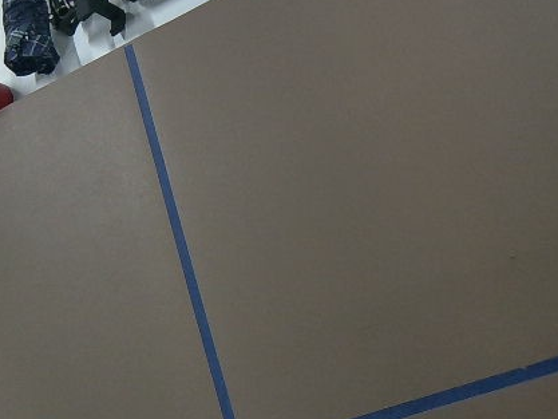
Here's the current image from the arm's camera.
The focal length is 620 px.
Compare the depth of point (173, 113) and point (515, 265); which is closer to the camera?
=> point (515, 265)
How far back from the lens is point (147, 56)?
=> 60.3 cm
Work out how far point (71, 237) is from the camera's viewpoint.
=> 60.2 cm
